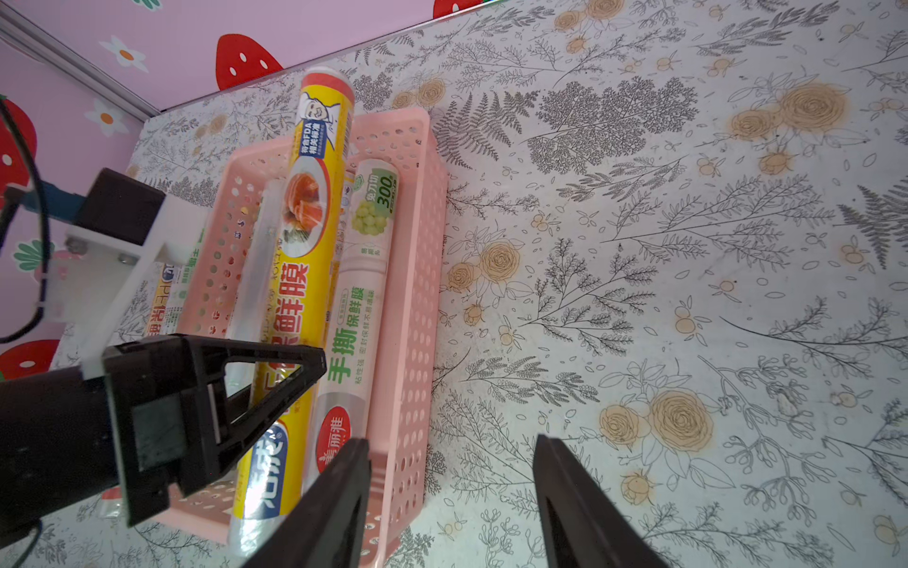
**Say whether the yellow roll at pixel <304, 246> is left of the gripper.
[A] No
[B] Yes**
B

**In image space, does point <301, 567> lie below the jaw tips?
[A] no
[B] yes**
B

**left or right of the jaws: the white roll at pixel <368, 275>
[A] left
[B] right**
A

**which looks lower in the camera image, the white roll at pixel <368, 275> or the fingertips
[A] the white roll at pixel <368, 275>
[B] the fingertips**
B

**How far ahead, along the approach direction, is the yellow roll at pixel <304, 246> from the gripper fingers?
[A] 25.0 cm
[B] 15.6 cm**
B

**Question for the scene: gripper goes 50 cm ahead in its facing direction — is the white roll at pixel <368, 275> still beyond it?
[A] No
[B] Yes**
A

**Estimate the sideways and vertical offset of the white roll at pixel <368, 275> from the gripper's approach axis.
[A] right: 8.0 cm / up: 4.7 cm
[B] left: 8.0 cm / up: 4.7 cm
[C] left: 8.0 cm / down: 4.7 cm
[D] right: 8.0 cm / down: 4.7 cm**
C

